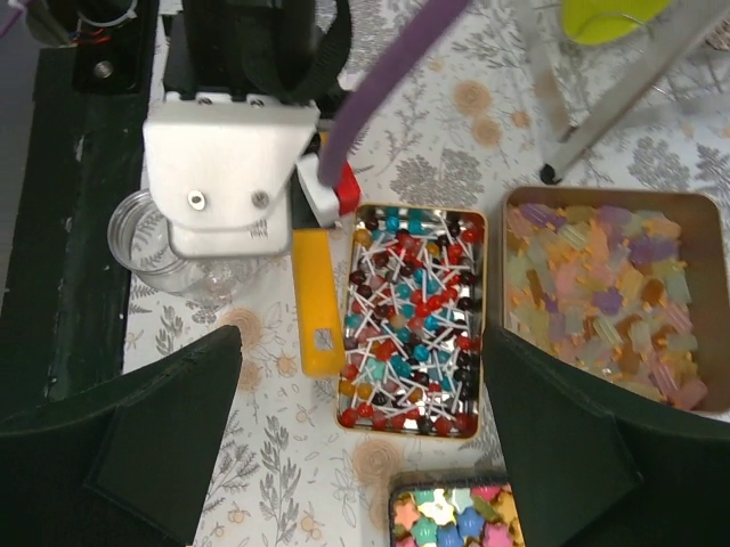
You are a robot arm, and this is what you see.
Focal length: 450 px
Where is the lollipops @ 413,320 left-right relative to the gripper fingers, and how far? A rough figure will do. Reply in plain English.
Around 43 mm right.
What is the forward (approach-axis) distance from the jaw tips to the lollipops @ 413,320? A rough figure will do. Reply in plain English.
147 mm forward.
